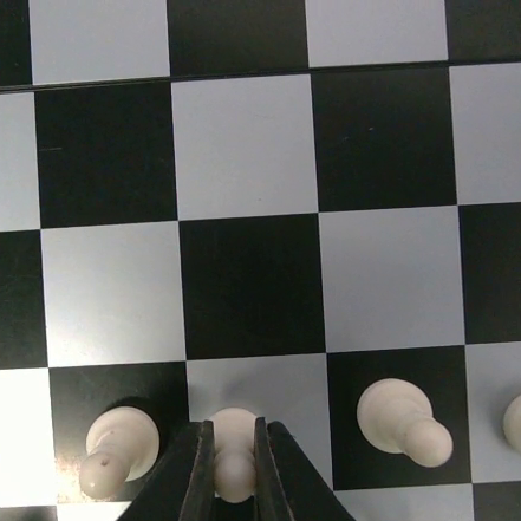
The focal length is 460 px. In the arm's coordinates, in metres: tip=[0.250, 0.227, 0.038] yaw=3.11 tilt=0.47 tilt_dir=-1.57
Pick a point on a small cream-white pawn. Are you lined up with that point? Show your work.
Small cream-white pawn: pixel (124, 436)
Where the gripper would land: (233, 449)
Gap right in the image ≈ -0.023 m
Gap up in the image ≈ 0.002 m
Image right, in the arm's axes = (cos(yaw), sin(yaw)) = (cos(3.11), sin(3.11)) = (-1.000, 0.032)
Image up, in the arm's axes = (-sin(yaw), cos(yaw)) = (-0.032, -1.000)
Move = gap right × image right + gap up × image up = -0.023 × (-1.000, 0.032) + 0.002 × (-0.032, -1.000) = (0.023, -0.003) m
New position = tip + move = (0.250, 0.227) + (0.023, -0.003) = (0.273, 0.224) m
Length of the move = √(0.023² + (-0.003)²) = 0.023 m
Lined up (within 0.02 m)? 0.023 ≥ 0.02, so no
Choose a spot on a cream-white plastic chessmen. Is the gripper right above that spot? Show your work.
Cream-white plastic chessmen: pixel (395, 410)
Where the gripper would land: (233, 449)
Gap right in the image ≈ 0.033 m
Gap up in the image ≈ 0.009 m
Image right, in the arm's axes = (cos(yaw), sin(yaw)) = (cos(3.11), sin(3.11)) = (-1.000, 0.032)
Image up, in the arm's axes = (-sin(yaw), cos(yaw)) = (-0.032, -1.000)
Move = gap right × image right + gap up × image up = 0.033 × (-1.000, 0.032) + 0.009 × (-0.032, -1.000) = (-0.033, -0.008) m
New position = tip + move = (0.250, 0.227) + (-0.033, -0.008) = (0.217, 0.219) m
Length of the move = √((-0.033)² + (-0.008)²) = 0.034 m
Lined up (within 0.02 m)? 0.034 ≥ 0.02, so no
